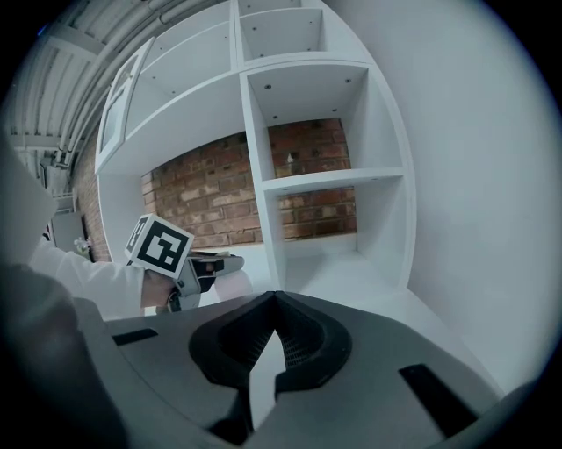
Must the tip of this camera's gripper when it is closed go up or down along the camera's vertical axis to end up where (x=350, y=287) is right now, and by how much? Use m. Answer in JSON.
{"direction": "down", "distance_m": 0.092}

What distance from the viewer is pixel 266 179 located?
260 millimetres

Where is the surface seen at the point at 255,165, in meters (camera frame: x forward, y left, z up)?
(0.204, 0.042, 0.098)

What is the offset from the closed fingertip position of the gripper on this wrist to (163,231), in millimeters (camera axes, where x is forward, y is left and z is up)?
(18, 128, 45)

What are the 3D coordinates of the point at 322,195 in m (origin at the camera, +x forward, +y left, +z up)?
(0.488, -0.161, 0.116)

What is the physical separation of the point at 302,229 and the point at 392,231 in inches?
12.80

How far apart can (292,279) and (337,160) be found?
45.6cm

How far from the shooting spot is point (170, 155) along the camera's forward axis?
0.42 m

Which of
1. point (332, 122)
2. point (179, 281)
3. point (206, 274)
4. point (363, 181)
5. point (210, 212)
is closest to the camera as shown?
point (179, 281)

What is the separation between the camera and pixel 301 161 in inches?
18.64

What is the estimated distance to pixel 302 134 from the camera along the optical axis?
45.1cm

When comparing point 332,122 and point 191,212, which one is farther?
point 191,212

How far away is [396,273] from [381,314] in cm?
10.2

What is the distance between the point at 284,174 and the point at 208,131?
308 mm

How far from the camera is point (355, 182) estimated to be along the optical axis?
0.28m

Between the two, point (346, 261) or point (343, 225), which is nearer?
point (346, 261)

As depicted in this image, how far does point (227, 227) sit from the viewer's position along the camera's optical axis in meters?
0.55

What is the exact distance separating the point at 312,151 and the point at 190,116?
41.7 cm

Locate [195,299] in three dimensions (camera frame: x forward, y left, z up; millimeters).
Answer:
(163, 127, -111)

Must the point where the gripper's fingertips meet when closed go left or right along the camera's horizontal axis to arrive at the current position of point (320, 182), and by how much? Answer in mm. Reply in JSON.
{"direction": "right", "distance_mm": 74}

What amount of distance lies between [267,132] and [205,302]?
514 mm

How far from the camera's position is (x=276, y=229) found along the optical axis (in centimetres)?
30.3

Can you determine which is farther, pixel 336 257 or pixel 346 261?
pixel 336 257

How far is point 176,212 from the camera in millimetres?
566

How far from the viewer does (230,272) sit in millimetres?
229

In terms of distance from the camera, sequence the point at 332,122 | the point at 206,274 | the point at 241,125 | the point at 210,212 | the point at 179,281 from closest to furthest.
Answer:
the point at 179,281, the point at 206,274, the point at 241,125, the point at 332,122, the point at 210,212

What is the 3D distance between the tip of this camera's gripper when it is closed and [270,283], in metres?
0.27
